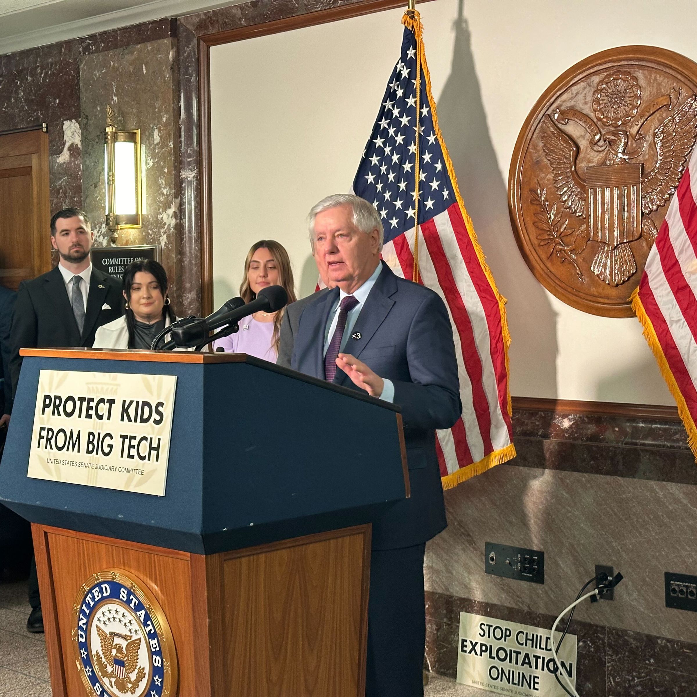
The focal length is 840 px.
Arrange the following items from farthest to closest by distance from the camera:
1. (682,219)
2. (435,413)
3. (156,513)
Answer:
(682,219) → (435,413) → (156,513)

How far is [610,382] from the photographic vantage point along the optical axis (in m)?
3.19

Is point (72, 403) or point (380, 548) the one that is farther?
point (380, 548)

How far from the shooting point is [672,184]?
119 inches

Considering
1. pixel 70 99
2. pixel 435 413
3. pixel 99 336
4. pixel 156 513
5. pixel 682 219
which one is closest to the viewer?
pixel 156 513

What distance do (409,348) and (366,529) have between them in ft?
1.89

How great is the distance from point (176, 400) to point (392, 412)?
0.46 m

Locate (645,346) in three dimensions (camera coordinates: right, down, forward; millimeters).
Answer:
(1100, -8, 3123)

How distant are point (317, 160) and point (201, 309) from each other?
0.97m

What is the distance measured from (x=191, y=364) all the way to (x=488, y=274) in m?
2.13

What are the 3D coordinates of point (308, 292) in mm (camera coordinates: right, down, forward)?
(-189, -261, 3965)

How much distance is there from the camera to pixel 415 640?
2.09 meters

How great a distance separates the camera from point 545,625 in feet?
10.7

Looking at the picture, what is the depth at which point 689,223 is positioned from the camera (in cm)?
282

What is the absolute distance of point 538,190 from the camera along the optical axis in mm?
3309

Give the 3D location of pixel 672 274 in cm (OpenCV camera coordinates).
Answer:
(110, -25, 286)

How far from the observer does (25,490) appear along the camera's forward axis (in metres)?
1.48

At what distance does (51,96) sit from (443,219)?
2.69 metres

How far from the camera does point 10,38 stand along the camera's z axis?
15.8 ft

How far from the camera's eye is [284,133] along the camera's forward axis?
13.2 ft

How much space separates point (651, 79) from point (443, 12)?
949mm

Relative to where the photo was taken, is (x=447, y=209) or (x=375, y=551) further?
(x=447, y=209)

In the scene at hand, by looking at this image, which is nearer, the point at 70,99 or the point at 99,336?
the point at 99,336
